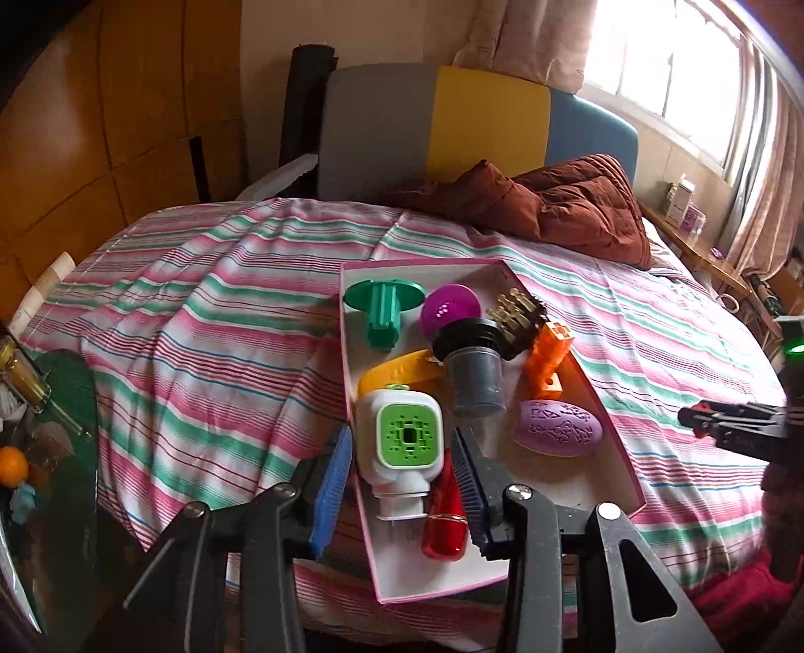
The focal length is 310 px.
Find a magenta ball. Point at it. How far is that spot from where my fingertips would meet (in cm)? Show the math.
Where the fingertips would meet: at (398, 432), depth ≈ 13.1 cm
Magenta ball: at (449, 309), depth ≈ 25.5 cm
Ahead = object depth − fingertip depth = 25.5 − 13.1 = 12.4 cm
Right of the fingertips ≈ 4.3 cm
Down from the fingertips ≈ -7.0 cm
Distance = √(ahead² + right² + down²) = √(12.4² + 4.3² + (-7.0)²) = 14.9 cm
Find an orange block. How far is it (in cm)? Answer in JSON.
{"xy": [547, 359], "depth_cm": 22.1}
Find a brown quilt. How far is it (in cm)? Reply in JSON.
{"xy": [563, 205], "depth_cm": 45.2}
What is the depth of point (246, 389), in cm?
23.3
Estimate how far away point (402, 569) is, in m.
0.149
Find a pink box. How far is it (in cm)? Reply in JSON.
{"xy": [618, 452], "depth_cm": 17.7}
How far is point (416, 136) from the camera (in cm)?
80.5
